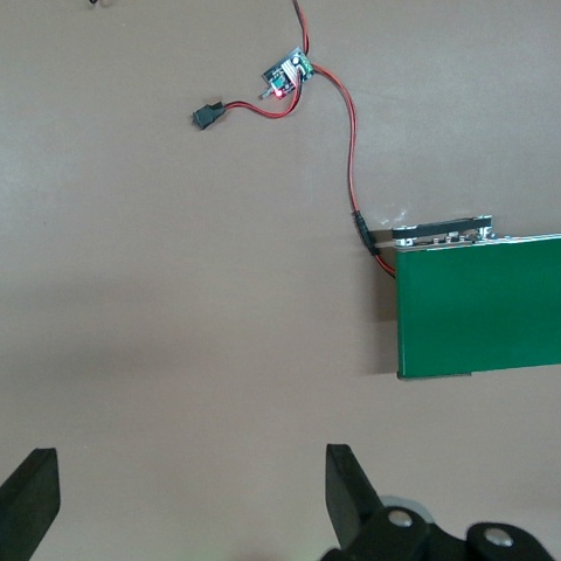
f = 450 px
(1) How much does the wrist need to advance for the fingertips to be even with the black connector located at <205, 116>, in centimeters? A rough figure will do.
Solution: About 38 centimeters.
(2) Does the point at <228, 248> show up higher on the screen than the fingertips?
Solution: Yes.
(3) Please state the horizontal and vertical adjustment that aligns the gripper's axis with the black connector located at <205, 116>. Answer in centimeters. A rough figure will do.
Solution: Left by 1 centimeter; up by 23 centimeters.
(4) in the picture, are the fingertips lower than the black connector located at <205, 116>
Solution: Yes.
